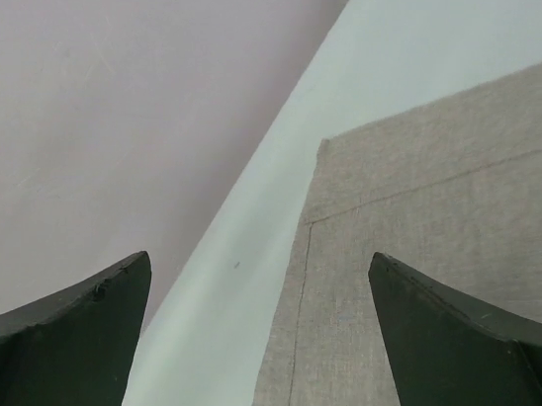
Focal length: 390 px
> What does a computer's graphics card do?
It processes and produces the images that are shown on the screen.
> Check: the napkin seen at column 466, row 230 nearer than 0.3 m to camera?
Yes.
> Point column 487, row 218 is less than 0.4 m from camera, true?
Yes.
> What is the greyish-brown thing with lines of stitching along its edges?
It's a piece of woven cloth, perhaps a napkin or a placemat.
> Depth estimate for point column 331, row 105, please. I need it in metres. No need to be exact.
About 0.39 m.
> What distance separates point column 342, row 153 from the camera (metres)? No need to be exact.
About 0.33 m.
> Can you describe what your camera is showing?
I see a piece of grey-brown cloth with a stitched hem lying on a pale surface, with my two dark gripper fingers at the bottom of the view.
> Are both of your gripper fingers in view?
Yes, both are.
